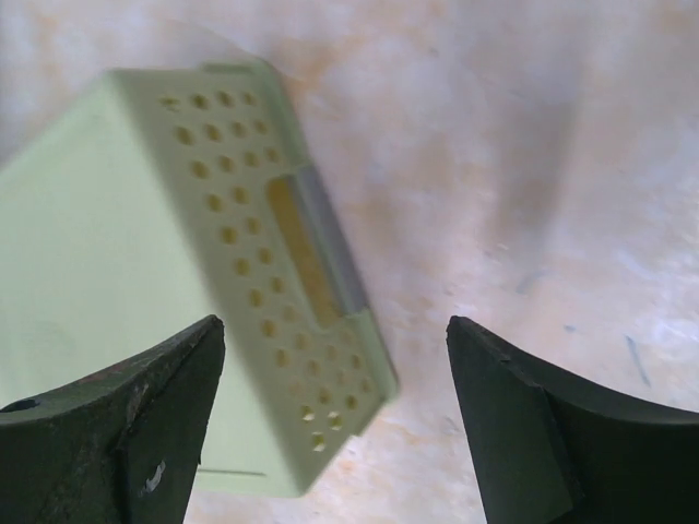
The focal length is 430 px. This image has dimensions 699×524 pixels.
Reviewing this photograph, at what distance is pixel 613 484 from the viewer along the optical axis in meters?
0.061

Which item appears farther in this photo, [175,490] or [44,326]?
[44,326]

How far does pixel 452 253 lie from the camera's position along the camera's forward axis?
20.4cm

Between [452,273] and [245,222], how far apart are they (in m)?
0.100

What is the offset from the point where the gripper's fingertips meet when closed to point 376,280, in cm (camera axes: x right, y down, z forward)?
(1.8, -1.3, 7.8)

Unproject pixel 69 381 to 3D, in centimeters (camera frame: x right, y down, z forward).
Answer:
(-16.3, 6.8, 24.6)

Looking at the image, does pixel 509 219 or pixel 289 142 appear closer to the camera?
pixel 509 219

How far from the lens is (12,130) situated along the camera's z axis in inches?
12.91

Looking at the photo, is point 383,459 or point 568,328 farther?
point 383,459

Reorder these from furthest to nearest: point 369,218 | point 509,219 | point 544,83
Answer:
1. point 369,218
2. point 509,219
3. point 544,83

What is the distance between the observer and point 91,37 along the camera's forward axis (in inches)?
10.24

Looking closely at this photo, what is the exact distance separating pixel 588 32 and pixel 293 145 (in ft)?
0.444

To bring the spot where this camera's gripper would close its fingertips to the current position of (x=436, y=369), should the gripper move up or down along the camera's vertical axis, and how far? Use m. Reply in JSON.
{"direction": "down", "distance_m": 0.036}

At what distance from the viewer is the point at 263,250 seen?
0.190 metres

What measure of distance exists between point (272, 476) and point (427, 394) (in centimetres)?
9.5

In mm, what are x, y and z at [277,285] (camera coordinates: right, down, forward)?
(-32, 9, 193)

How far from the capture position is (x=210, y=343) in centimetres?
13.1

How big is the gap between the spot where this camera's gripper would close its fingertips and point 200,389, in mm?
50

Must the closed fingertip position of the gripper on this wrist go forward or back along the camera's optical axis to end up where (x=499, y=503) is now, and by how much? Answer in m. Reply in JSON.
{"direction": "back", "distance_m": 0.047}

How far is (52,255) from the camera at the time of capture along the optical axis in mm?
209

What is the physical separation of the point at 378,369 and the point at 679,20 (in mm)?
195

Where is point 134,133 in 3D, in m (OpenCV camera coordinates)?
(-0.079, -0.049, 0.157)

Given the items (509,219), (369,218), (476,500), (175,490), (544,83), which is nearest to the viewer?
(175,490)

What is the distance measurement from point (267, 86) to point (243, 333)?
0.125m

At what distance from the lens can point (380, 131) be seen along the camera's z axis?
20.0 cm

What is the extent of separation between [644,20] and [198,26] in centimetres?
20.2

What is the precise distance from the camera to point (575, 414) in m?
0.070
